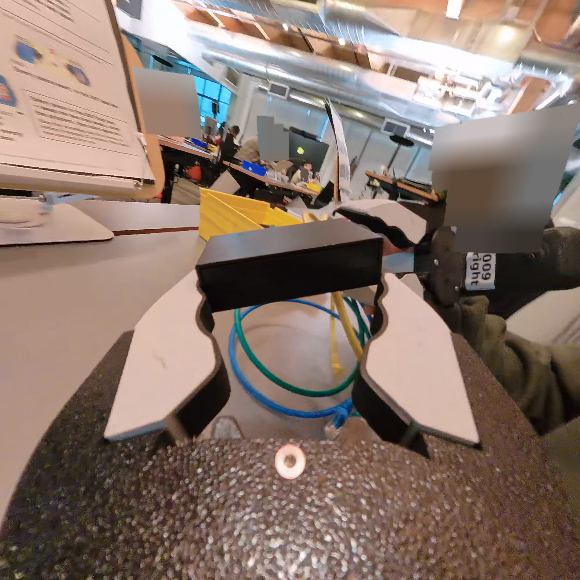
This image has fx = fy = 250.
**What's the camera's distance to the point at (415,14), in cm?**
269.9

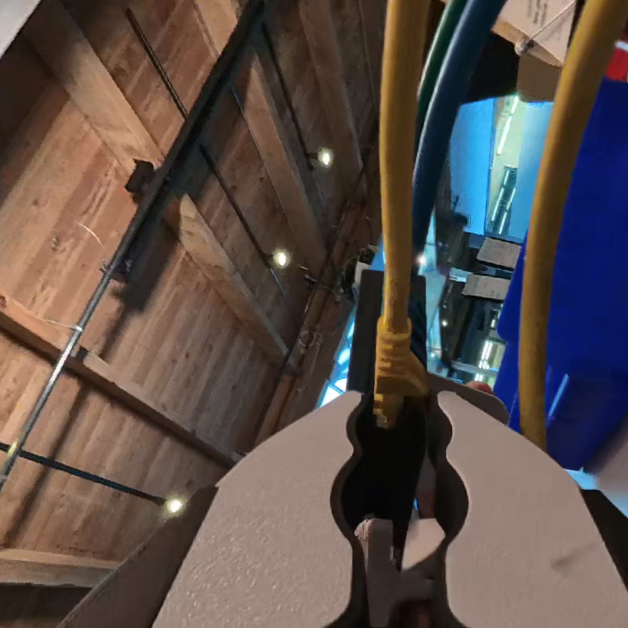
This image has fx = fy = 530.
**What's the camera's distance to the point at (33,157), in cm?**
326.0

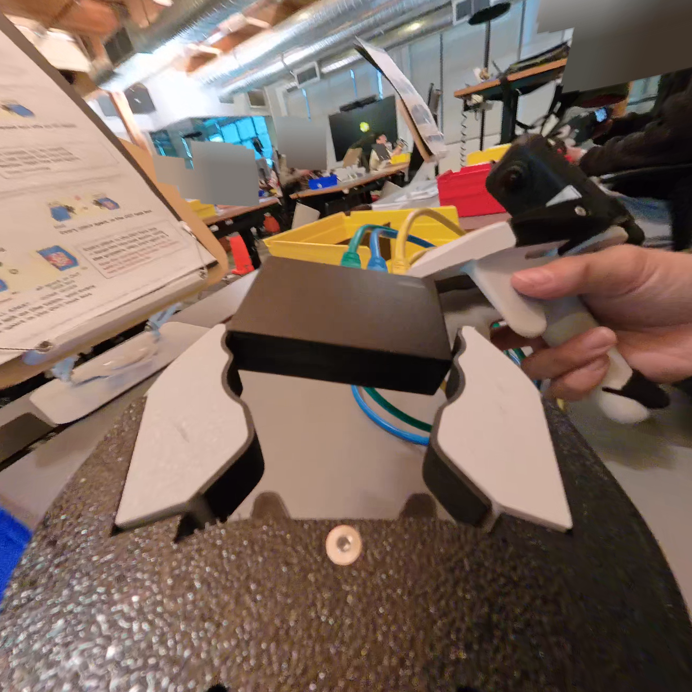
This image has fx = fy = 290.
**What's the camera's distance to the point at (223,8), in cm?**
326.7

